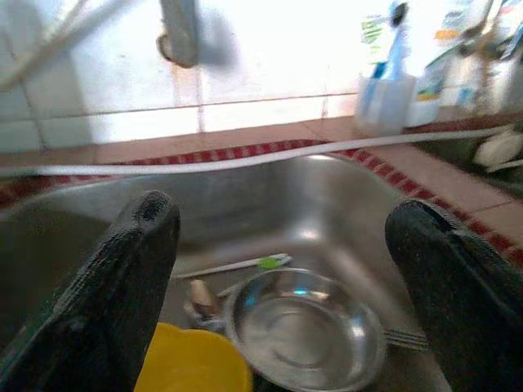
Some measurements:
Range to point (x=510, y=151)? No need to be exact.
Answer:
55 cm
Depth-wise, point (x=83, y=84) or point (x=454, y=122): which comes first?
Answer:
point (x=83, y=84)
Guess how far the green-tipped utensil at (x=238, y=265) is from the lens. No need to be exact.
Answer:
43 cm
